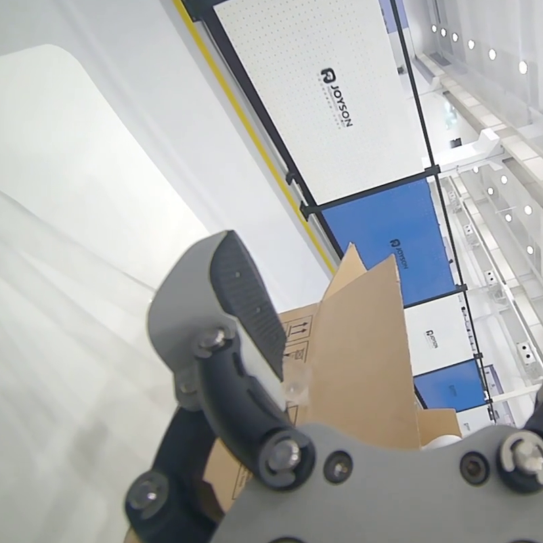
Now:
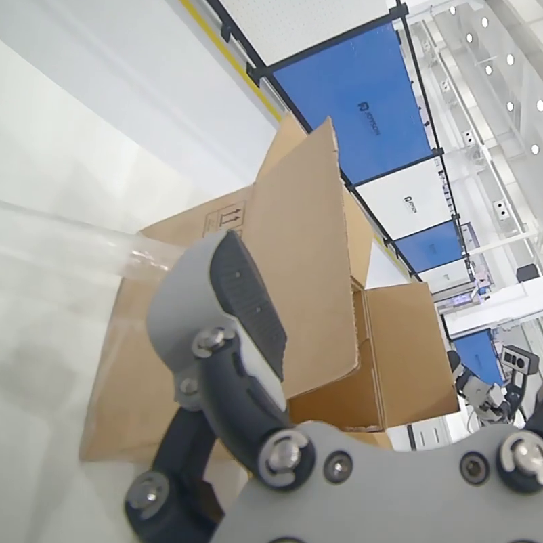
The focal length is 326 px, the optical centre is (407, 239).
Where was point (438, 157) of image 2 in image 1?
[461, 293]
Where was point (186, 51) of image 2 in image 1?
[256, 188]
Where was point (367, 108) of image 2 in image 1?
[398, 245]
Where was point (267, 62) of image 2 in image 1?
[318, 202]
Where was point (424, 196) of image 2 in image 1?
[446, 331]
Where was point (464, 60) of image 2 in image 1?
[486, 209]
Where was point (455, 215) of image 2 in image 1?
[478, 354]
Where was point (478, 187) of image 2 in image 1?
[501, 327]
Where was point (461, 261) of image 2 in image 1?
[483, 408]
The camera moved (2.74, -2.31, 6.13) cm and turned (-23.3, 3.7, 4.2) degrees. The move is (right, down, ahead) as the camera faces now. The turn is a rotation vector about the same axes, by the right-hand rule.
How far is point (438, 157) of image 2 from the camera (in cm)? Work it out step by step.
Match in image 1: (461, 293)
Lens distortion: small
With the camera's turn undone = (461, 293) rotated by (23.3, -3.7, -4.2) degrees = (439, 155)
Shift in y = 155 - 157 = -2 px, too small to triangulate
Depth ≈ 330.3 cm
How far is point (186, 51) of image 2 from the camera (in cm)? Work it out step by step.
Match in image 1: (256, 188)
Lens distortion: too large to triangulate
Depth ≈ 154.5 cm
